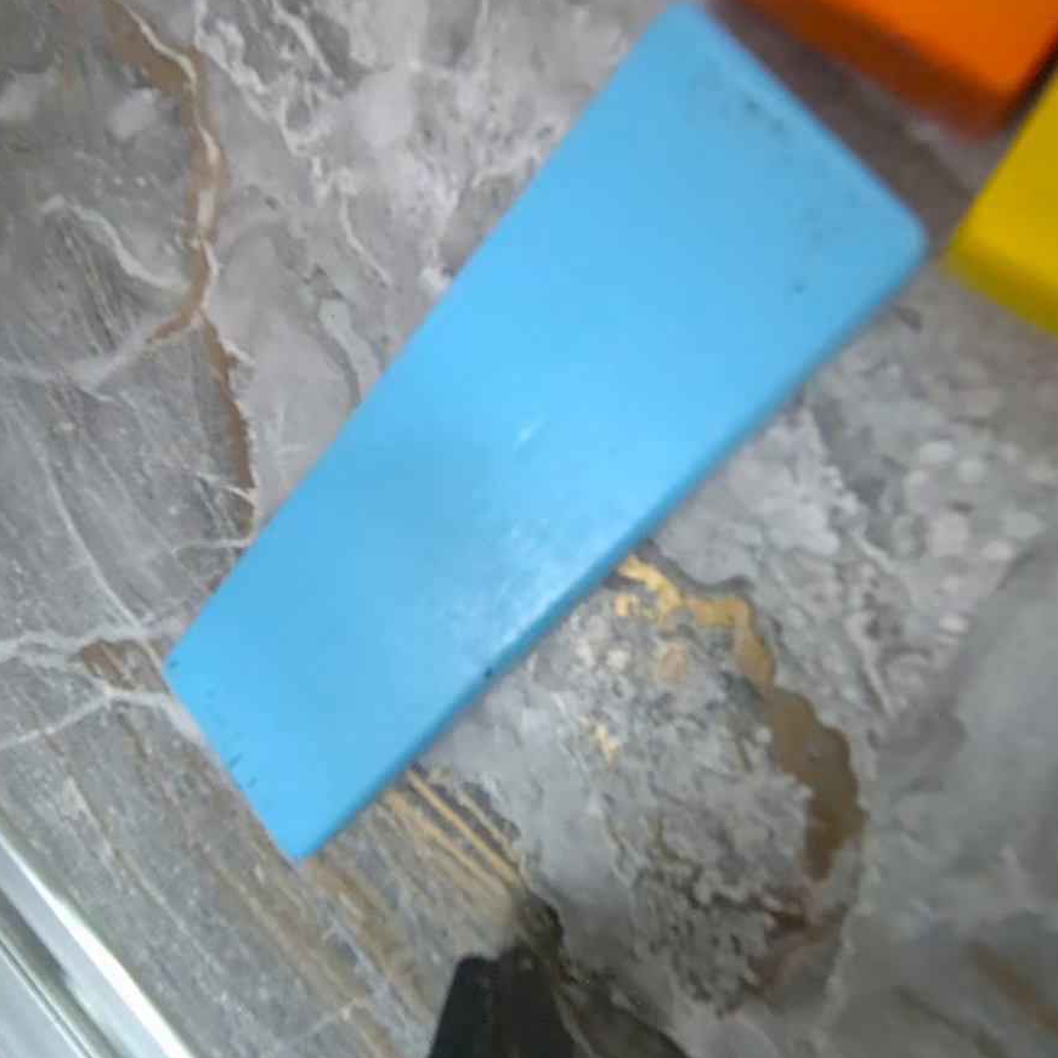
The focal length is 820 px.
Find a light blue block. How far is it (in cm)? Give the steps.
Position in the image: (547, 423)
Opposite edges: (406, 345), (623, 555)
Apparent size = sqrt((623 - 406)**2 + (555 - 345)**2) = 302 px
Real size ~ 2.8 cm
Depth = focal length * real size / apparent size = 820 * 2.8 / 302 = 7.6 cm
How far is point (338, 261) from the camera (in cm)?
9.7
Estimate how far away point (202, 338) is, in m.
0.106
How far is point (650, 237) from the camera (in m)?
0.069
